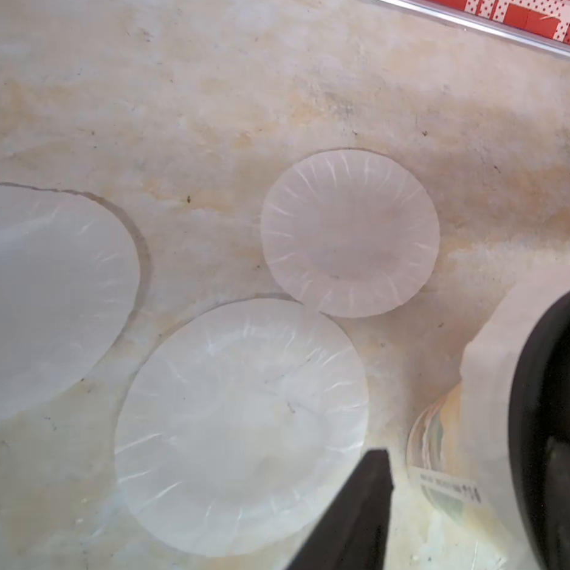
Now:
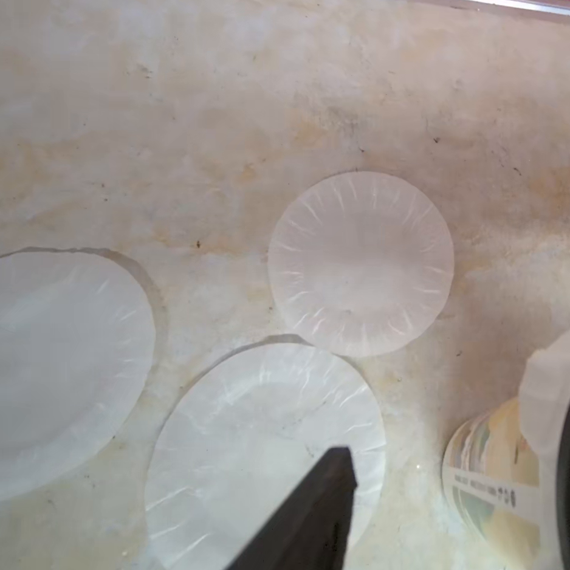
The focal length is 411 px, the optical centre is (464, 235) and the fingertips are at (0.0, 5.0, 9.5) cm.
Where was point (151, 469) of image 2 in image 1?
[123, 413]
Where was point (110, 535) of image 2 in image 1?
[70, 481]
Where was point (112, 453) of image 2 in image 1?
[78, 395]
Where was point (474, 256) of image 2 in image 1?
[456, 238]
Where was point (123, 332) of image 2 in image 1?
[103, 273]
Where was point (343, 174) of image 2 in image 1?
[336, 151]
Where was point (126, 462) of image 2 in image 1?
[94, 405]
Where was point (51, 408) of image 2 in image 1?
[17, 344]
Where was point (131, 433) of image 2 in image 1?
[102, 376]
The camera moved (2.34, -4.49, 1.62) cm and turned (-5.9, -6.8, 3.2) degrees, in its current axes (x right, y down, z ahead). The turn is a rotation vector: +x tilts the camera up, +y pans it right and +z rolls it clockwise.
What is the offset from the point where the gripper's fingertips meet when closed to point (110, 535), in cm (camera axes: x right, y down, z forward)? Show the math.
In image 1: (70, 481)
Lens distortion: small
Without the rotation = (70, 481) rotated by (5.9, 6.8, -3.2) degrees = (182, 424)
Parallax in y = 424 − 535 = -111 px
Pixels from centre = 424 − 235 = 189 px
Depth = (focal length × move down − pixels from centre × move ahead) ÷ parallax = (411 × (-4.49) − 189 × 1.62) ÷ (-111) = (-1845.39 − 306.18) ÷ (-111) = -2151.57 ÷ (-111) = 19.4 cm
Right of the camera ≈ -16.8 cm
Down from the camera ≈ 13.3 cm
Offset = (right, down, depth) − fingertips = (-16.8, 13.3, 19.4) − (0.0, 5.0, 9.5) = (-16.8, 8.3, 9.9) cm
If I closed now, would that point be between the fingertips? no
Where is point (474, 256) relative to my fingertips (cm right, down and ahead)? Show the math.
In image 1: (456, 238)
Lens distortion: small
Without the rotation = (456, 238) rotated by (5.9, 6.8, -3.2) degrees = (504, 195)
Parallax in y = 195 − 256 = -61 px
Pixels from centre = 195 − 235 = -40 px
Depth = (focal length × move down − pixels from centre × move ahead) ÷ parallax = (411 × (-4.49) − (-40) × 1.62) ÷ (-61) = (-1845.39 − (-64.8)) ÷ (-61) = -1780.59 ÷ (-61) = 29.2 cm
Right of the camera ≈ 0.7 cm
Down from the camera ≈ 1.3 cm
Offset = (right, down, depth) − fingertips = (0.7, 1.3, 29.2) − (0.0, 5.0, 9.5) = (0.7, -3.7, 19.7) cm
If I closed now, would that point be between the fingertips? no
